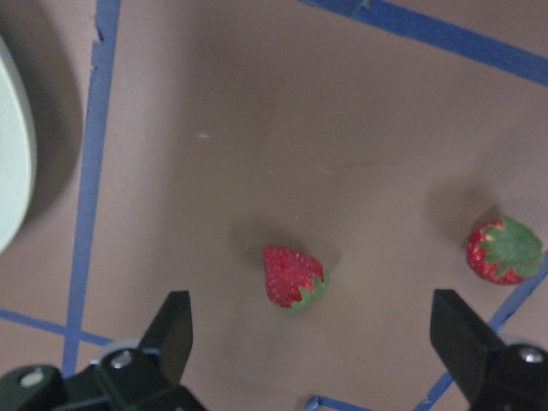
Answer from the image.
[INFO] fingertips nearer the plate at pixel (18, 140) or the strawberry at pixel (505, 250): strawberry
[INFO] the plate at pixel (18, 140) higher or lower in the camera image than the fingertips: higher
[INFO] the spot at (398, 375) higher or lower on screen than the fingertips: lower
